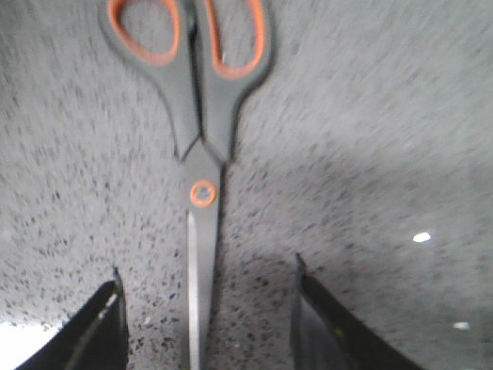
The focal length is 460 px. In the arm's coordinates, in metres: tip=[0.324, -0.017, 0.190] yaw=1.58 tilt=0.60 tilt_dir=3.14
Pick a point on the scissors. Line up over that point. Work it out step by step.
Scissors: pixel (203, 109)
Spot straight below the gripper: (209, 308)
Offset right in the image ≈ 0.000 m
Offset up in the image ≈ 0.084 m
Image right, in the arm's axes = (cos(yaw), sin(yaw)) = (cos(1.58), sin(1.58)) = (-0.009, 1.000)
Image up, in the arm's axes = (-sin(yaw), cos(yaw)) = (-1.000, -0.009)
Move = offset right × image right + offset up × image up = 0.000 × (-0.009, 1.000) + 0.084 × (-1.000, -0.009) = (-0.084, -0.001) m
New position = tip + move = (0.324, -0.017) + (-0.084, -0.001) = (0.240, -0.018) m
Length of the move = √((-0.084)² + (-0.001)²) = 0.084 m
Lined up already (within 0.02 m)? 0.084 ≥ 0.02, so no
